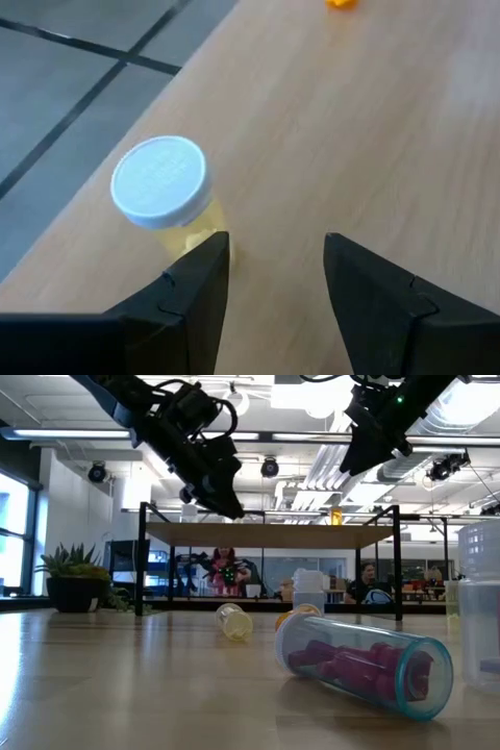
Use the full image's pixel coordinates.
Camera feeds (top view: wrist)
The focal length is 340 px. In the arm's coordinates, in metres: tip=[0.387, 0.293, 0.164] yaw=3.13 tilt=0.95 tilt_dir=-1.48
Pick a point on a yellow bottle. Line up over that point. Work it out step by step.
Yellow bottle: at (161, 193)
Spot straight below the gripper: (288, 278)
Gap right in the image ≈ -0.028 m
Gap up in the image ≈ 0.002 m
Image right, in the arm's axes = (cos(yaw), sin(yaw)) = (cos(3.13), sin(3.13)) = (-1.000, 0.012)
Image up, in the arm's axes = (-sin(yaw), cos(yaw)) = (-0.012, -1.000)
Move = gap right · image right + gap up · image up = -0.028 · (-1.000, 0.012) + 0.002 · (-0.012, -1.000) = (0.028, -0.002) m
Goal = tip + move = (0.387, 0.293) + (0.028, -0.002) = (0.415, 0.291) m
Length of the move = √(0.028² + (-0.002)²) = 0.028 m
Lined up before the move (within 0.02 m)? 0.028 ≥ 0.02, so no
